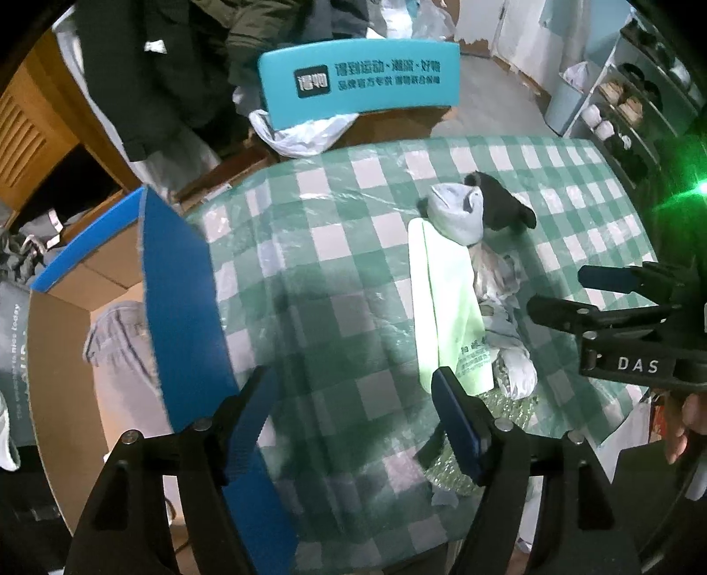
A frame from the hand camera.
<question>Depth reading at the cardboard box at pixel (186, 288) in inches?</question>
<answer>7.0 inches</answer>
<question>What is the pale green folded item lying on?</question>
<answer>A checked tablecloth</answer>
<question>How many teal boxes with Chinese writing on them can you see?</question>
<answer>There is one teal box with Chinese writing on it.</answer>
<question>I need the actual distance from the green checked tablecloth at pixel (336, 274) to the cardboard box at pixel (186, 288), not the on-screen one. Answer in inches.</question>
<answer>5.0 inches</answer>
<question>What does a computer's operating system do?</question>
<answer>It manages the computer's hardware and lets other programs run on it.</answer>
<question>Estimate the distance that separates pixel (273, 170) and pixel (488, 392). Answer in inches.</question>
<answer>11.5 inches</answer>
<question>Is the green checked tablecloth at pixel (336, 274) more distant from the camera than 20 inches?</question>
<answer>no</answer>
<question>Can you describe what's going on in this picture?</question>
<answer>Black grippers reach over a table with a green and white checked cloth, where a pale green folded item and some small bundled items lie near an open blue-edged box, with clothes and a shoe rack in the background.</answer>
